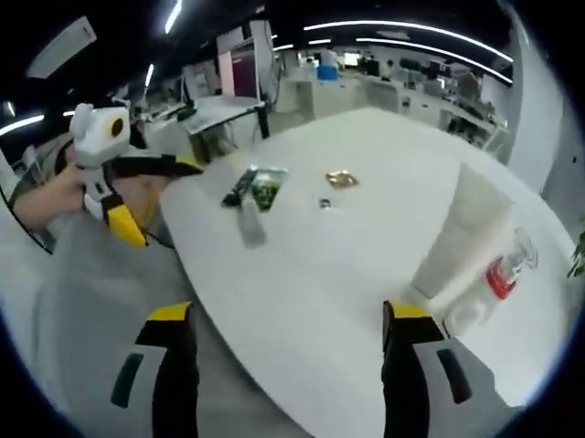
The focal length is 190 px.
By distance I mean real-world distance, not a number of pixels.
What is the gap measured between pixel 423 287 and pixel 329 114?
294.4cm

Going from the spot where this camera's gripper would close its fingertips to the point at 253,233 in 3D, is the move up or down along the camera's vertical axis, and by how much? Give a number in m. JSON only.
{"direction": "up", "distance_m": 0.033}

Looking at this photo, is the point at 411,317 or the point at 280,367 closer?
the point at 411,317

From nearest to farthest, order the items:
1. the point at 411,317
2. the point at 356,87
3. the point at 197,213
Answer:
the point at 411,317
the point at 197,213
the point at 356,87

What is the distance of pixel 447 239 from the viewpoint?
0.450 feet

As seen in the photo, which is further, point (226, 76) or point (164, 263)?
point (226, 76)

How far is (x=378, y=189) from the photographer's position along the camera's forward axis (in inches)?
15.17

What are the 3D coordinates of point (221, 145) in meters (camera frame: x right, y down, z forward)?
(-0.657, -0.725, 1.704)

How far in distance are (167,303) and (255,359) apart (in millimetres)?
165

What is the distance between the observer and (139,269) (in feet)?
0.950

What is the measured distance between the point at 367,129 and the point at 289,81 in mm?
2994

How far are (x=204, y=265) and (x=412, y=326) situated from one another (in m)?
0.300

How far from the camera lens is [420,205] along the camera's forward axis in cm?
33.7

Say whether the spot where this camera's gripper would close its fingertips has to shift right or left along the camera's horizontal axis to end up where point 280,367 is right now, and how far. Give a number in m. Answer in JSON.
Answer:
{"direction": "left", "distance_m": 0.022}

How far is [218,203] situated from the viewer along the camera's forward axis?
1.333 feet

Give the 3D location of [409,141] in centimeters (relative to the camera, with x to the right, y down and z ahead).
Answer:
(44.4, -28.9, 57.1)

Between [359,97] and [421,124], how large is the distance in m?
1.673

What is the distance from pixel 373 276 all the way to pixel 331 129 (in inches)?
23.72

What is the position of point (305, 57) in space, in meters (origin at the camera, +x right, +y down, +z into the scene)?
(0.383, -3.783, 3.322)

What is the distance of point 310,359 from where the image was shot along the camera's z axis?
181 mm

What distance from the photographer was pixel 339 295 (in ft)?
0.780

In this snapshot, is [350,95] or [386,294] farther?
[350,95]

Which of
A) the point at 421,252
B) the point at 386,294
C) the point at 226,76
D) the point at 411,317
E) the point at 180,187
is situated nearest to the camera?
the point at 411,317

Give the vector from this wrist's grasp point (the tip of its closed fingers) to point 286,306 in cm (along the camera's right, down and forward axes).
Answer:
(-1.5, 5.7, 10.7)

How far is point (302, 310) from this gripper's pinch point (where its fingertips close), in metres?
0.118

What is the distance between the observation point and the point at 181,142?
5.109 ft

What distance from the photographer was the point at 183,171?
0.244m
